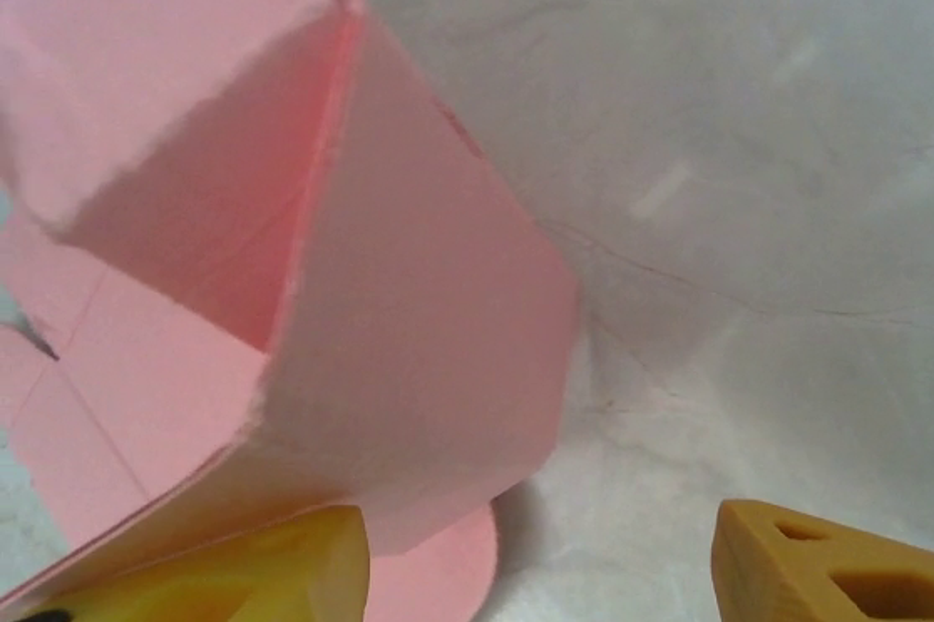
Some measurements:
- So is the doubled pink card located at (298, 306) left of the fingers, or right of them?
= left
